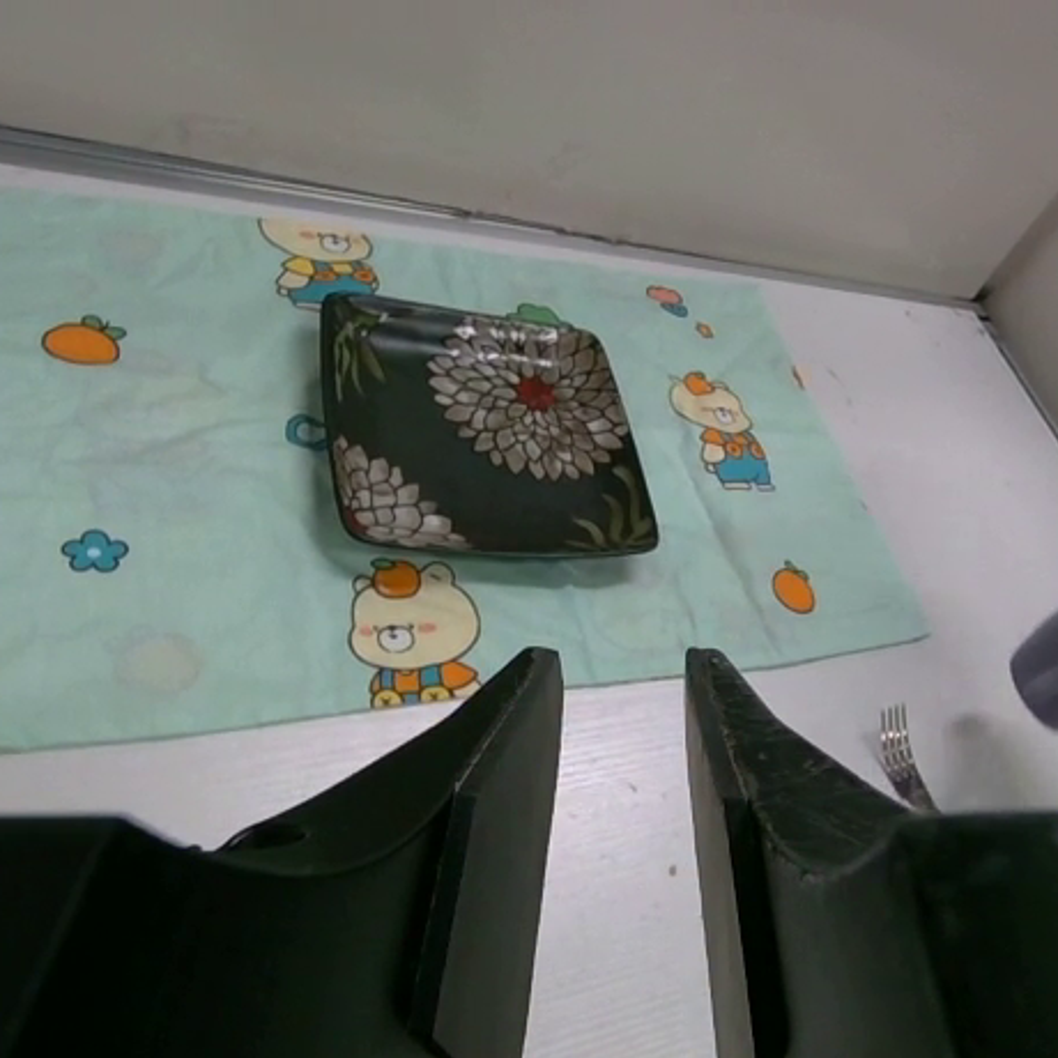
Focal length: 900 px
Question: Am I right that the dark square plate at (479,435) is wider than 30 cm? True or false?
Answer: false

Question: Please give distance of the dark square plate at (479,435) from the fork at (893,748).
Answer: roughly 32.6 cm

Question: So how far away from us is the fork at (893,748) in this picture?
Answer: roughly 56.9 cm

